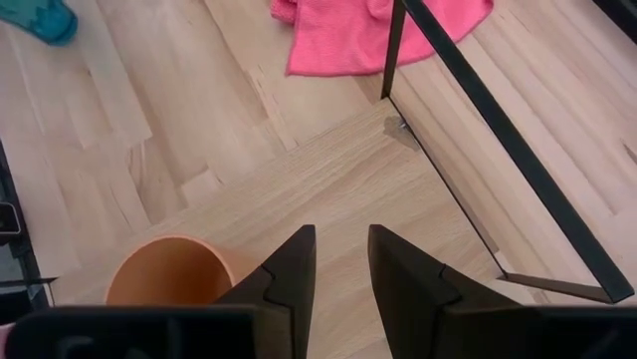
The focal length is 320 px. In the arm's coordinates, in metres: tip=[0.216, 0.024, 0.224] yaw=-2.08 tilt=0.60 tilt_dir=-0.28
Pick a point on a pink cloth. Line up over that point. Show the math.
Pink cloth: pixel (341, 26)
Where the gripper would land: (359, 248)
Error right in the image ≈ -0.016 m
Error up in the image ≈ 0.268 m
Image right, in the arm's axes = (cos(yaw), sin(yaw)) = (cos(-2.08), sin(-2.08)) = (-0.487, -0.873)
Image up, in the arm's axes = (-sin(yaw), cos(yaw)) = (0.873, -0.487)
Move = error right · image right + error up · image up = -0.016 · (-0.487, -0.873) + 0.268 · (0.873, -0.487) = (0.242, -0.117) m
Goal = tip + move = (0.216, 0.024) + (0.242, -0.117) = (0.458, -0.093) m
Distance to move = √(0.242² + (-0.117)²) = 0.269 m
Lined up already (within 0.02 m)? 0.269 ≥ 0.02, so no
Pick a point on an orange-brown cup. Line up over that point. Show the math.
Orange-brown cup: pixel (175, 273)
Where the gripper would land: (359, 248)
Error right in the image ≈ -0.137 m
Error up in the image ≈ -0.021 m
Image right, in the arm's axes = (cos(yaw), sin(yaw)) = (cos(-2.08), sin(-2.08)) = (-0.487, -0.873)
Image up, in the arm's axes = (-sin(yaw), cos(yaw)) = (0.873, -0.487)
Move = error right · image right + error up · image up = -0.137 · (-0.487, -0.873) + (-0.021) · (0.873, -0.487) = (0.048, 0.130) m
Goal = tip + move = (0.216, 0.024) + (0.048, 0.130) = (0.264, 0.154) m
Distance to move = √(0.048² + 0.130²) = 0.139 m
Lined up already (within 0.02 m)? 0.139 ≥ 0.02, so no
